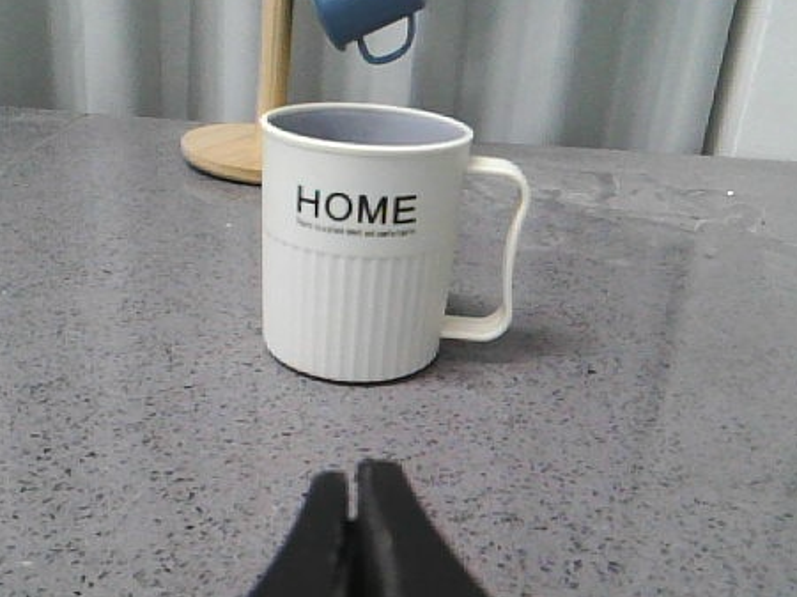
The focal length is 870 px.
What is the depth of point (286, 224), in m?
0.327
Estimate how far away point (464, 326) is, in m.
0.370
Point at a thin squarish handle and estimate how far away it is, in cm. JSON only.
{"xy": [489, 326], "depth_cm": 36.7}
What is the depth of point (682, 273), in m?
0.488
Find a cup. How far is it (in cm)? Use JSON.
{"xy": [363, 179], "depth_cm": 30.8}
